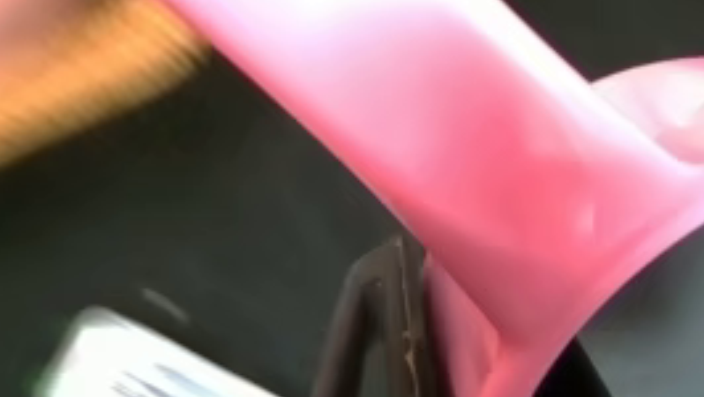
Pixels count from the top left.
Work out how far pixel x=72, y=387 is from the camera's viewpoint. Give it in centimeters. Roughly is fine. That's 25 centimeters.
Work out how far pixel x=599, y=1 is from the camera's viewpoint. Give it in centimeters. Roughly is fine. That's 30 centimeters.
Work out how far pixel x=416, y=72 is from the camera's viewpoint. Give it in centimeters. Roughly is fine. That's 6 centimeters.
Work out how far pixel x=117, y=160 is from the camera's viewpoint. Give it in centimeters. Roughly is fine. That's 26 centimeters.
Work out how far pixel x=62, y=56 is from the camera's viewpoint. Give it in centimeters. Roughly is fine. That's 19 centimeters.
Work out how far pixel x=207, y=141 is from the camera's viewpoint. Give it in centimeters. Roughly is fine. That's 26 centimeters.
